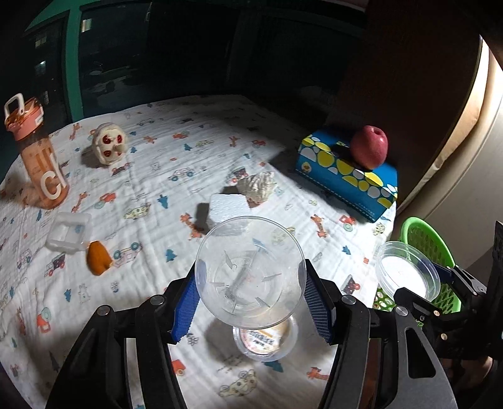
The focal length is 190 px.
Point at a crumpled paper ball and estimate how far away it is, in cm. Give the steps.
Position in the image: (256, 185)
Endpoints: (253, 174), (261, 203)
Size in the image = √((261 − 253)² + (203 − 174)²) = 30 px
Real size ≈ 4.9 cm
Distance = focal length × real size ÷ size in the image = 190 × 4.9 ÷ 30 = 31.0 cm
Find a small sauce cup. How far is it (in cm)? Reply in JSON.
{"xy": [265, 341], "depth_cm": 17.4}
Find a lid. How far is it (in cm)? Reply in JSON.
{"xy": [406, 271], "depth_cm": 16.7}
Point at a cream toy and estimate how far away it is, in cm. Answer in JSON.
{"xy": [108, 143], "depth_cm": 28.6}
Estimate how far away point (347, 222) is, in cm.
34.4
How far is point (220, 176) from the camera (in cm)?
36.4
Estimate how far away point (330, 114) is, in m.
0.44
